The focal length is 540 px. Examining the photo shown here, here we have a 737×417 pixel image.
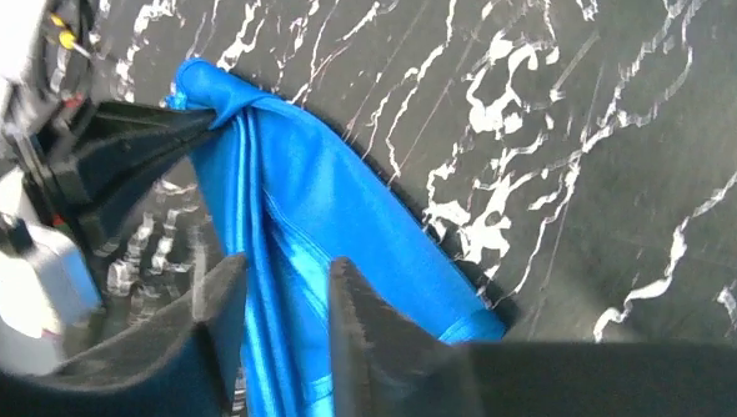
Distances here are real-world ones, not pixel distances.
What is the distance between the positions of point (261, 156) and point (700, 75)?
22.2 cm

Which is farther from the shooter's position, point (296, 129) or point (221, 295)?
point (296, 129)

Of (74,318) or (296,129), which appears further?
(296,129)

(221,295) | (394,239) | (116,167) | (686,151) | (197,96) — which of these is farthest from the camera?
(197,96)

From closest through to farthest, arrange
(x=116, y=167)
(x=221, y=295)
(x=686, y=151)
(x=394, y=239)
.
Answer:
(x=221, y=295) < (x=686, y=151) < (x=394, y=239) < (x=116, y=167)

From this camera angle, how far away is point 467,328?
0.226 metres

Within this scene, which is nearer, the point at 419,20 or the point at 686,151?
the point at 686,151

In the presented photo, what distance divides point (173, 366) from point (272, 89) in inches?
11.14

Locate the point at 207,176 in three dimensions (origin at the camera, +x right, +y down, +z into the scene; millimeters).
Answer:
(-109, -21, 357)

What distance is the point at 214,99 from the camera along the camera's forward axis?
0.335 m

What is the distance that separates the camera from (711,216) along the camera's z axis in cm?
19.2

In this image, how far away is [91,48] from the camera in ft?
1.676

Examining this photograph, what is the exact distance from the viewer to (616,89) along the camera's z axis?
0.695 feet

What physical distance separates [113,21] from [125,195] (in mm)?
272

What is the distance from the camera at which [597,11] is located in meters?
0.217

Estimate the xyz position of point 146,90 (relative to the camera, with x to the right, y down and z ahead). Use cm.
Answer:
(-18.7, -9.9, 43.6)

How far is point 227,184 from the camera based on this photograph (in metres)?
0.336

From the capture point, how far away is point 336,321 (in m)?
0.098

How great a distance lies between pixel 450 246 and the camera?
25.3 cm

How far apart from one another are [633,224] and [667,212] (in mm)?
11

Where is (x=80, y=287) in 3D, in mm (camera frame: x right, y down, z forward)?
(-130, 36, 232)

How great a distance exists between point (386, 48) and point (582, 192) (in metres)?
0.123

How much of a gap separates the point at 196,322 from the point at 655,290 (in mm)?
171
